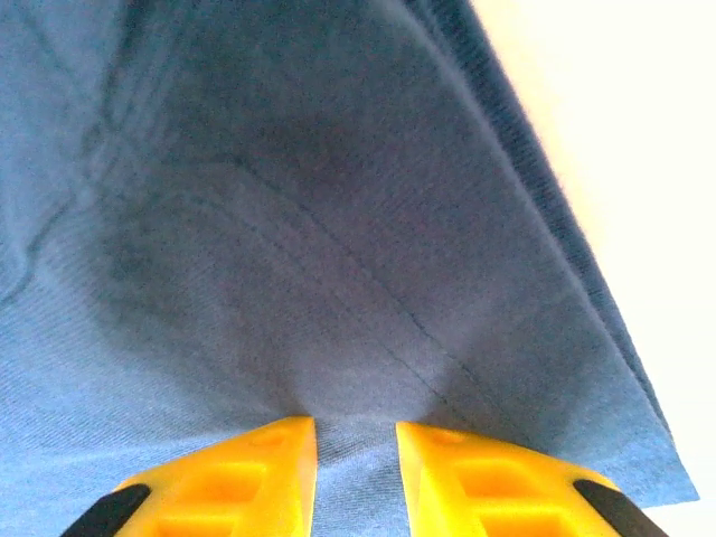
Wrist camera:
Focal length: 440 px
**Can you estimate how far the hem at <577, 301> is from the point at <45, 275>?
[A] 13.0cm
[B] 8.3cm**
[B] 8.3cm

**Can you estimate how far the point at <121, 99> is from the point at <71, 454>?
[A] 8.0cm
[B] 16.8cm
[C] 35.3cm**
[A] 8.0cm

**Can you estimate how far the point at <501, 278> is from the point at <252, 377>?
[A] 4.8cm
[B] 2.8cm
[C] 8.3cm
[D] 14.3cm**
[A] 4.8cm

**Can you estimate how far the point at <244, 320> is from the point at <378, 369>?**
2.5cm.

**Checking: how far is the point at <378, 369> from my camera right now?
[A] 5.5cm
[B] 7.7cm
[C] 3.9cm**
[B] 7.7cm

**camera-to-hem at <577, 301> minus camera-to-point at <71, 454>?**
-2.7cm.

